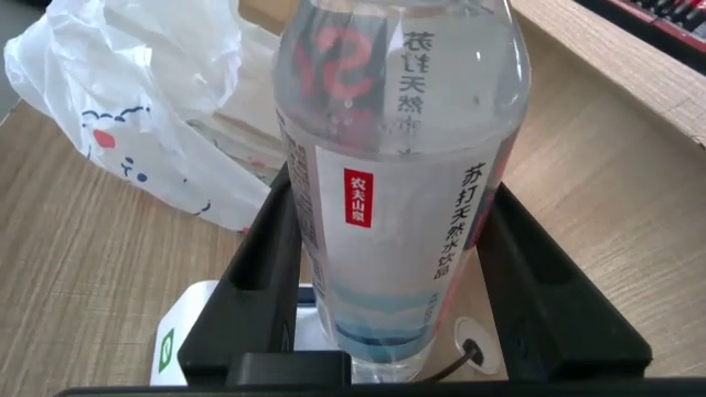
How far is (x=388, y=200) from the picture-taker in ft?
0.247

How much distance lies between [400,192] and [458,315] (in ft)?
1.254

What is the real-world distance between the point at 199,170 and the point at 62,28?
0.101m

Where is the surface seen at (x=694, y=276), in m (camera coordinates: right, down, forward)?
(0.288, 0.067, 0.299)

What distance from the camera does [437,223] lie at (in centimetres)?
8.2

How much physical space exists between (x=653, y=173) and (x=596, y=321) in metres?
0.359

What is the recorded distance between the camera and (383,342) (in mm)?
123

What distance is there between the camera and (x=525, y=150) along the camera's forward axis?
1.472 ft

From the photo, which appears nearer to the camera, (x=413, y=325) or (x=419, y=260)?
(x=419, y=260)

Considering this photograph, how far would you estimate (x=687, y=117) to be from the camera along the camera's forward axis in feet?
0.630

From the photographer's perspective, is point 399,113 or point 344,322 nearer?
point 399,113

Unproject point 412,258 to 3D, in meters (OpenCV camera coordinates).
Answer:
(0.016, 0.016, 0.092)

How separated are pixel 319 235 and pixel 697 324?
36.4 cm

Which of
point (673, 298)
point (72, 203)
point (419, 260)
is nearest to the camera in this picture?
point (419, 260)

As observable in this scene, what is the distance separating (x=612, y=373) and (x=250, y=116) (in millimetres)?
350

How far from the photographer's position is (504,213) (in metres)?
0.100

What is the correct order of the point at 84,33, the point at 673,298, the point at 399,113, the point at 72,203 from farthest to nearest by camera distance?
the point at 673,298, the point at 72,203, the point at 84,33, the point at 399,113

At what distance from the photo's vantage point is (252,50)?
0.334 metres

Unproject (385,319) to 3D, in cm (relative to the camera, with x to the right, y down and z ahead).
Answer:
(1.1, 3.8, 11.2)

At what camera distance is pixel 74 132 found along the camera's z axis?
238 mm

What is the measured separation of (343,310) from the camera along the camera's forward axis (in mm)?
115

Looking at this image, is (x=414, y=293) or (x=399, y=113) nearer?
(x=399, y=113)

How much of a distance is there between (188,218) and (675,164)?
426 mm
